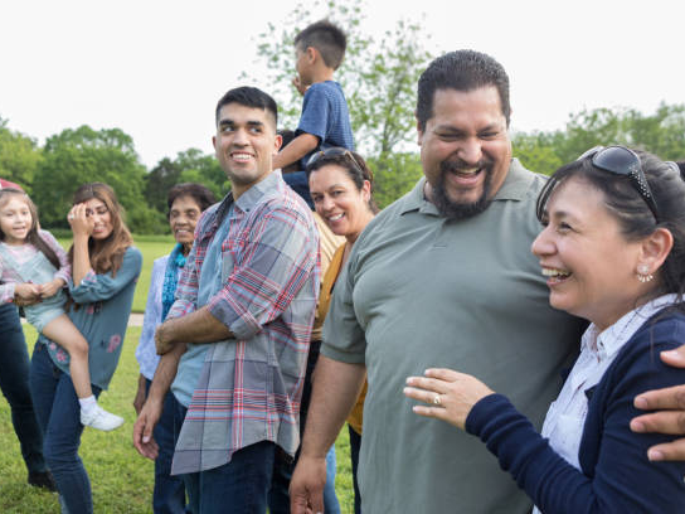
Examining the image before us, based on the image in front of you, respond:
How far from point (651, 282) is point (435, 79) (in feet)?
3.45

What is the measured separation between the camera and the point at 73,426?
3930mm

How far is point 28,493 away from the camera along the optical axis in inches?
197

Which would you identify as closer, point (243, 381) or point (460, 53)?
point (460, 53)

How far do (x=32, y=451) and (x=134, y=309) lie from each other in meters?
11.7

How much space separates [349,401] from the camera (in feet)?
8.43

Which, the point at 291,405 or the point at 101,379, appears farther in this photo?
the point at 101,379

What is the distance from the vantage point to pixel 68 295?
4489 mm

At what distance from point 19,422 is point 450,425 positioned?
4687 millimetres

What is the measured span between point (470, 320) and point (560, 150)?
56.3 metres

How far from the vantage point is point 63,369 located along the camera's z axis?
4023 mm

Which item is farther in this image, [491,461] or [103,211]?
[103,211]

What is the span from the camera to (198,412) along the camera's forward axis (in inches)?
105

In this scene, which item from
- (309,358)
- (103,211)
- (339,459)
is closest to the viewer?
(309,358)

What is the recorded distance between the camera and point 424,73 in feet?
7.22

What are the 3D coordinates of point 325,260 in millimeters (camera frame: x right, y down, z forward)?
(-120, 22, 4036)

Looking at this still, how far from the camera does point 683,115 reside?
55.0 meters

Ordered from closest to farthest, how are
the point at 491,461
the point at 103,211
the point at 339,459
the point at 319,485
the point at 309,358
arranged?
the point at 491,461, the point at 319,485, the point at 309,358, the point at 103,211, the point at 339,459

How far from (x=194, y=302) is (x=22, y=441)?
10.4ft

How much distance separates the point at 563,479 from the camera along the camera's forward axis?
1.43 metres

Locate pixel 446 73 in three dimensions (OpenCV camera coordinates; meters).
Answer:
(0.38, -0.67, 2.06)

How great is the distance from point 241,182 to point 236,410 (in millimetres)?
1199

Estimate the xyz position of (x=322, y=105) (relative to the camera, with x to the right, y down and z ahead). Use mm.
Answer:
(-164, -1277, 4772)
